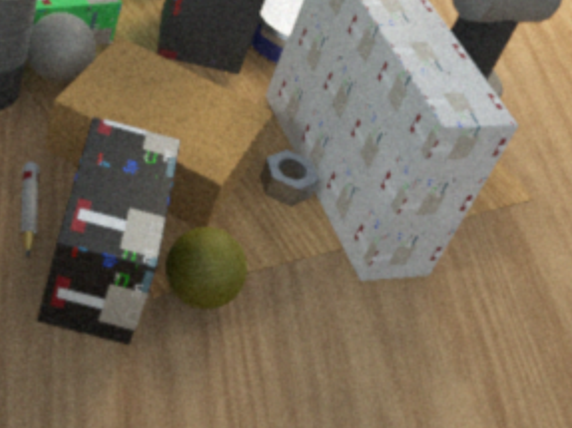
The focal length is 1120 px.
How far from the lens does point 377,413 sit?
767mm

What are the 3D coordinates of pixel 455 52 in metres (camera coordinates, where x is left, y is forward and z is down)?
(-0.121, 0.816, -0.117)

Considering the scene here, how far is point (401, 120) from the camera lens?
2.590 feet

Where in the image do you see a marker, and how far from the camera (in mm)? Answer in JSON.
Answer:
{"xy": [28, 206], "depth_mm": 783}

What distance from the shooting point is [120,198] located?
71.8 cm

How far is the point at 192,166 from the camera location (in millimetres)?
805

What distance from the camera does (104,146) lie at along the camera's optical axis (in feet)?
2.45

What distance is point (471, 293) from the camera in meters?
0.88

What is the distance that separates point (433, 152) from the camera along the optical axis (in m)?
0.76

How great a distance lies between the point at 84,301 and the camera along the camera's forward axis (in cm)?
70.9
